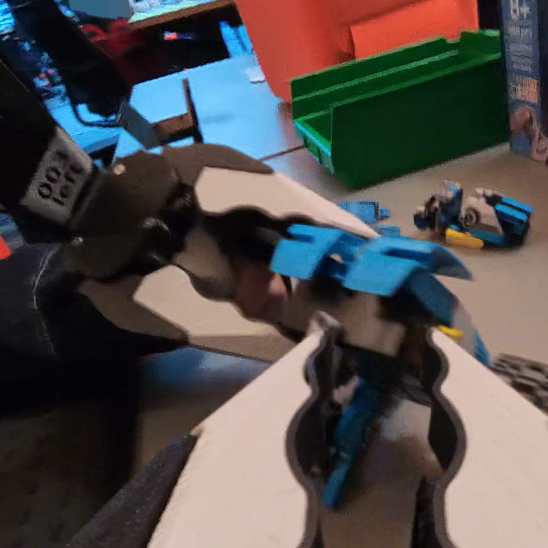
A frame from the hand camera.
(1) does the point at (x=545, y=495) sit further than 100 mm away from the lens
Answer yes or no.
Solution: no
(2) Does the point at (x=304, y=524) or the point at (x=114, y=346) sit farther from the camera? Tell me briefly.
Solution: Looks like the point at (x=114, y=346).
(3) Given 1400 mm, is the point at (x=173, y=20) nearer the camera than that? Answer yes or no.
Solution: no
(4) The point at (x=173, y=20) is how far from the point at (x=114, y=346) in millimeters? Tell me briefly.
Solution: Somewhere around 3209 mm.
